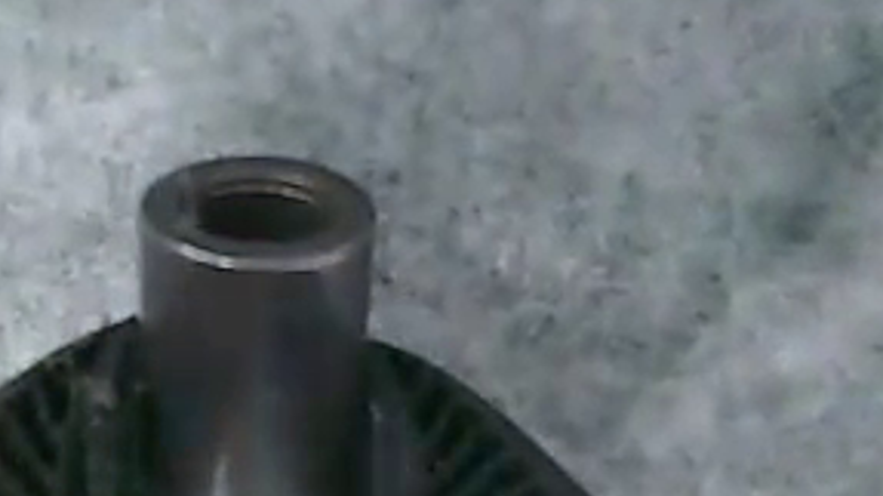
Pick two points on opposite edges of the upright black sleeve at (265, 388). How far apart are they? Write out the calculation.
Real size ≈ 1.8 cm
Edges: (152, 388), (367, 388)
Size in the image = 367 - 152 = 215 px
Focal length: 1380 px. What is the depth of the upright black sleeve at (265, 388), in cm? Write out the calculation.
Depth = focal length × real size / size in the image = 1380 × 1.8 / 215 = 11.6 cm
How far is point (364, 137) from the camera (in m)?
0.12
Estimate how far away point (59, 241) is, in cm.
12.4
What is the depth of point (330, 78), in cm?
12.3
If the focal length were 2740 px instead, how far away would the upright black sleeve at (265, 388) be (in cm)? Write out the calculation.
Depth = focal length × real size / size in the image = 2740 × 1.8 / 215 = 22.9 cm
